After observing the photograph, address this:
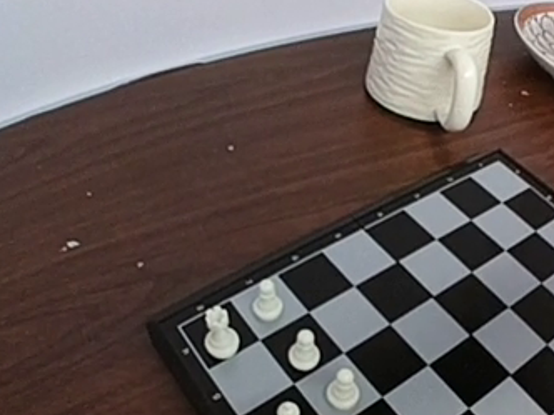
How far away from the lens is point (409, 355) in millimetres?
278

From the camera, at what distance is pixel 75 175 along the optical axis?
414 mm

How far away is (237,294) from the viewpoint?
31.1 cm

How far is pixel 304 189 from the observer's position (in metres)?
0.394

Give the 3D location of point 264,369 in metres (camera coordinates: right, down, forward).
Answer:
(-0.007, 0.081, 0.276)

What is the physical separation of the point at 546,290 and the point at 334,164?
0.178 meters

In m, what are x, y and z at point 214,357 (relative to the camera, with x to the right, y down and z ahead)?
(-0.033, 0.076, 0.282)

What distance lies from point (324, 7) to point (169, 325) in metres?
0.404

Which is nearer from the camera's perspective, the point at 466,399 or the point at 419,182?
the point at 466,399

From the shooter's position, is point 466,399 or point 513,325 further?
point 513,325

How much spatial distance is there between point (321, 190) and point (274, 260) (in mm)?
84

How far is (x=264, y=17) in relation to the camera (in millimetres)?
553

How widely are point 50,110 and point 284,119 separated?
21.3cm

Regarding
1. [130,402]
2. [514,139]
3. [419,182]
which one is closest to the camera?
[130,402]

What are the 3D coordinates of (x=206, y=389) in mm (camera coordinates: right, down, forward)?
(-37, 90, 270)

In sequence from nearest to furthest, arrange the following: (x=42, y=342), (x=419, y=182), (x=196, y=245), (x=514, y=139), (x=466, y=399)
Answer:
1. (x=466, y=399)
2. (x=42, y=342)
3. (x=196, y=245)
4. (x=419, y=182)
5. (x=514, y=139)

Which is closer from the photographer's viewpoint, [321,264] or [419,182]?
[321,264]

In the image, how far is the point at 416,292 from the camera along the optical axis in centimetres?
30.8

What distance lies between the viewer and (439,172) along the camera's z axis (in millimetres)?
401

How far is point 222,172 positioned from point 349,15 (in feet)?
0.941

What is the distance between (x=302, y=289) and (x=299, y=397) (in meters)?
0.067

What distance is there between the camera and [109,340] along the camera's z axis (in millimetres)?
310

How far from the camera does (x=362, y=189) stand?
1.287ft
